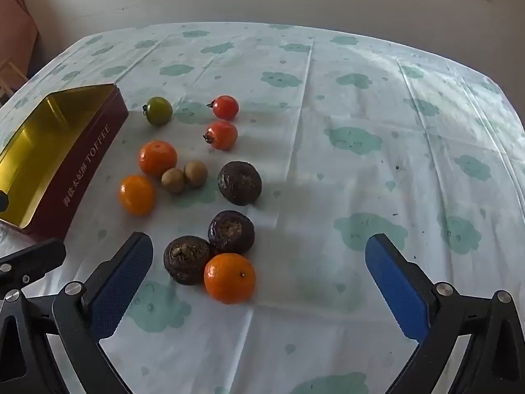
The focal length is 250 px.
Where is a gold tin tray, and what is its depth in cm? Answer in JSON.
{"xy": [46, 166], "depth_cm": 27.1}
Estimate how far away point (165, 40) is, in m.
0.52
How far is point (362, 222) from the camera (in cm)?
21.5
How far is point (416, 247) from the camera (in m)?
0.19
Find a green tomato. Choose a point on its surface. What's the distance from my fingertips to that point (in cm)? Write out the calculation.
Where the fingertips would meet: pixel (259, 230), depth ~ 12.9 cm
Green tomato: pixel (157, 109), depth ~ 29.4 cm
Forward = object depth - fingertip depth = 29.4 - 12.9 = 16.5 cm
Right of the fingertips ~ -12.6 cm
Down from the fingertips ~ -10.0 cm
Total distance = sqrt(forward**2 + right**2 + down**2) = sqrt(16.5**2 + (-12.6)**2 + (-10.0)**2) = 23.0 cm
